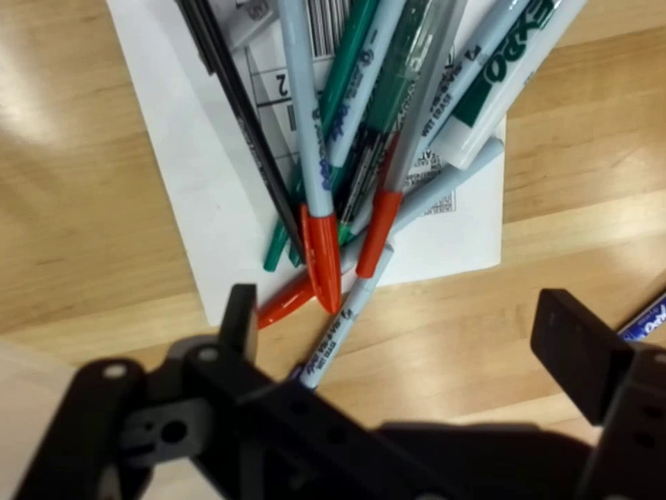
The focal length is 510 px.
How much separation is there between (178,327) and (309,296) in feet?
0.225

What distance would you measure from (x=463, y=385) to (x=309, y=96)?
21.5 centimetres

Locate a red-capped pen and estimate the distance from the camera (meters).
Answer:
(307, 125), 0.190 meters

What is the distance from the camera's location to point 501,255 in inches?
10.76

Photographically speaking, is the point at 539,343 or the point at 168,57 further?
the point at 168,57

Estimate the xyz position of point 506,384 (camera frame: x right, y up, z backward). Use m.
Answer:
(0.110, -0.085, -0.329)

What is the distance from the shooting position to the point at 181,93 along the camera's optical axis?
0.645ft

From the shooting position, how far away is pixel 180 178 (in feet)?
0.701

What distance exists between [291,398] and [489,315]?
0.225 m

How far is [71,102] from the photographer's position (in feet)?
0.628

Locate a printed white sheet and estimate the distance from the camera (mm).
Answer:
[204, 202], 221 mm

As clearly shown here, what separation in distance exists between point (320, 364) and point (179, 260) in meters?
0.094

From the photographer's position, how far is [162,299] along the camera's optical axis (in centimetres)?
24.4

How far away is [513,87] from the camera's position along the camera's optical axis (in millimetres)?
206

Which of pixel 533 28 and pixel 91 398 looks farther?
pixel 533 28

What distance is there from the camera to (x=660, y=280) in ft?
1.009

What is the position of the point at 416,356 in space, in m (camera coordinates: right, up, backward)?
(0.048, -0.062, -0.300)

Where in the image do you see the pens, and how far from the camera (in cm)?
(369, 89), 20.1 cm

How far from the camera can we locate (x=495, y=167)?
0.243m

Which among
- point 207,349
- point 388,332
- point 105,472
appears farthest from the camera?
point 388,332
